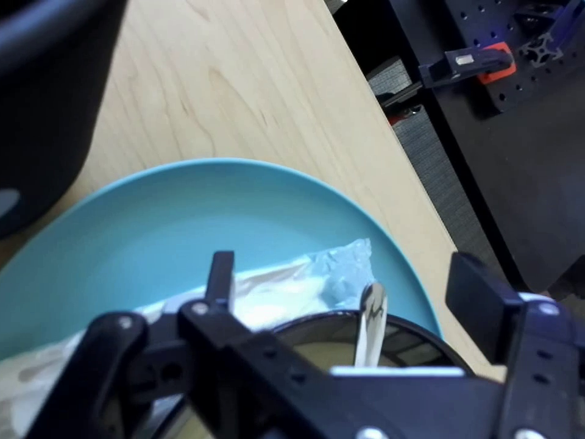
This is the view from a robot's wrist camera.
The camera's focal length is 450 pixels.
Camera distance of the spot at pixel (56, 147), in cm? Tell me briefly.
9.3 cm.
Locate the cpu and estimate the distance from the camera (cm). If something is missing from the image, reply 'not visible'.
not visible
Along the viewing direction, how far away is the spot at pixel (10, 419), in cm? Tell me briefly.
It's about 16.8 cm away.
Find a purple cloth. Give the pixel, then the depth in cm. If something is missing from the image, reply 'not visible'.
not visible
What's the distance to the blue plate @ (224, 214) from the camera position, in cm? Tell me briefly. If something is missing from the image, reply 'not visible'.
I'd estimate 24.0 cm.
